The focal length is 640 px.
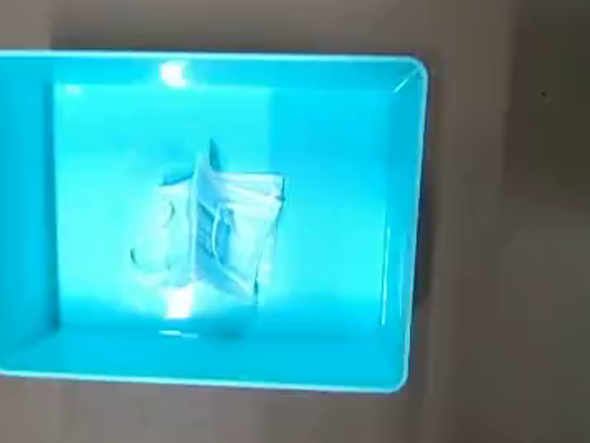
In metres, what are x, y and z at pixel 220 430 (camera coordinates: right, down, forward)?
(-0.069, 0.195, 0.580)

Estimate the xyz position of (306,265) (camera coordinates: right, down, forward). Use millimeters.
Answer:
(10, 39, 567)

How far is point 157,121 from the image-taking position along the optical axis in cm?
55.7

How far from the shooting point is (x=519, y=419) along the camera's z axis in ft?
1.889

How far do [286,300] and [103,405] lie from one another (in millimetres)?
199

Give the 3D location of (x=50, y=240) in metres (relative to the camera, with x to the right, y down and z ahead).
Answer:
(-0.218, 0.017, 0.563)

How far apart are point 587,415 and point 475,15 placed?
36.4 centimetres

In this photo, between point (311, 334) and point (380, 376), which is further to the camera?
point (311, 334)

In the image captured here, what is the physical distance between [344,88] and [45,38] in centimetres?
25.9

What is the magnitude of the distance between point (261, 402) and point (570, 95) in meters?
0.376

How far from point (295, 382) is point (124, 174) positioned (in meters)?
0.236

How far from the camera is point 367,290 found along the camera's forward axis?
56.9 cm

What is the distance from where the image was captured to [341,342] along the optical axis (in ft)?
1.859

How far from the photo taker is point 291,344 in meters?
0.558

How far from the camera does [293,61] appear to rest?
476mm

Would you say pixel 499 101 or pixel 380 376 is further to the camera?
pixel 499 101

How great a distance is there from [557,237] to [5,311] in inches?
18.25

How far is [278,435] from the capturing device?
1.902 feet

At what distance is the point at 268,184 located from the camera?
1.837ft

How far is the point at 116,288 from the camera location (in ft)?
1.869

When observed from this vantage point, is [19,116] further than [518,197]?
No
